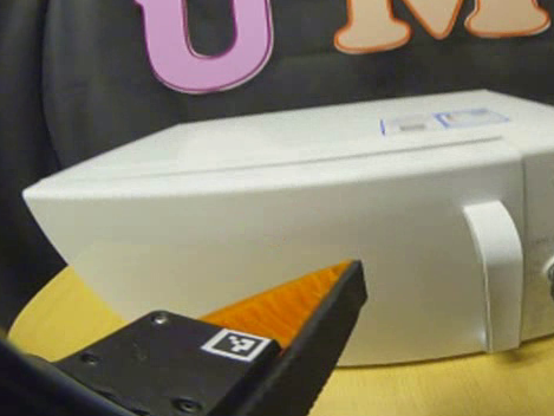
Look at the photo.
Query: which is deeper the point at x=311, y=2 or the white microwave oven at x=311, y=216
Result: point at x=311, y=2
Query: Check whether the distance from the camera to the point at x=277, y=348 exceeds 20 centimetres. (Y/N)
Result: N.
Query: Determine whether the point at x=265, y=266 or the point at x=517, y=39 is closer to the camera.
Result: point at x=265, y=266
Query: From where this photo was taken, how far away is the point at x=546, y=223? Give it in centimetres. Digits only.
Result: 17.7
